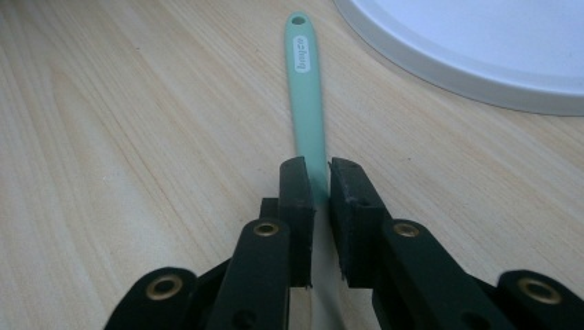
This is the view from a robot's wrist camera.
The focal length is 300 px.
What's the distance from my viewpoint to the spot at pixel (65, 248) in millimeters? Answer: 109 millimetres.
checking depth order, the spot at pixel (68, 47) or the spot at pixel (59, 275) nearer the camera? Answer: The spot at pixel (59, 275).
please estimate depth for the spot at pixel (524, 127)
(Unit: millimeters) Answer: 126 millimetres.
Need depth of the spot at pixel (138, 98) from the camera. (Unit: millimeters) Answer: 139 millimetres.
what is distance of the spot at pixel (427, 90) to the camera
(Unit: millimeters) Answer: 136 millimetres.
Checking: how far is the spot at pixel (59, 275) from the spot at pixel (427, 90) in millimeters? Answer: 164 millimetres.
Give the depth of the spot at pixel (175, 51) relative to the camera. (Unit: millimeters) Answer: 152 millimetres.
